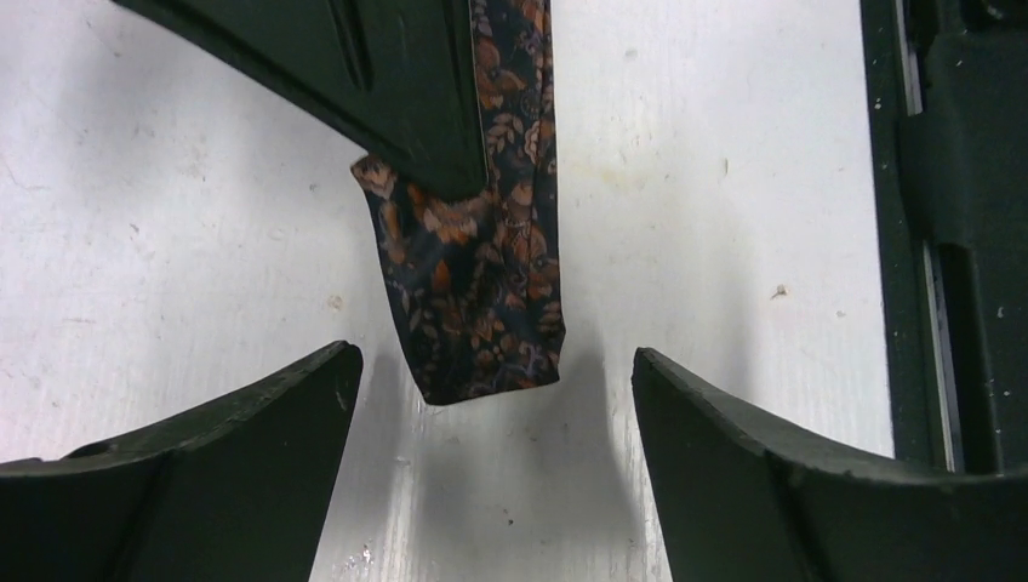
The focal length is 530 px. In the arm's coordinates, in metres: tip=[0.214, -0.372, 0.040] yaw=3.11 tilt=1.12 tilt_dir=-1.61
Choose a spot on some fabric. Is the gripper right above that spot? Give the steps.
Fabric: pixel (486, 357)
Going straight down, the gripper lands at: (493, 361)
Gap right in the picture ~ -0.002 m
Gap up in the picture ~ 0.002 m
Picture right, in the arm's axes = (cos(yaw), sin(yaw)) = (cos(3.11), sin(3.11)) = (-1.000, 0.032)
Picture up, in the arm's axes = (-sin(yaw), cos(yaw)) = (-0.032, -1.000)
Move = gap right * picture right + gap up * picture up = -0.002 * (-1.000, 0.032) + 0.002 * (-0.032, -1.000) = (0.002, -0.002) m
Target = tip + move = (0.214, -0.372) + (0.002, -0.002) = (0.216, -0.374) m
Length of the move = sqrt(0.002**2 + (-0.002)**2) = 0.003 m
Lined up (within 0.02 m)? 0.003 < 0.02, so yes
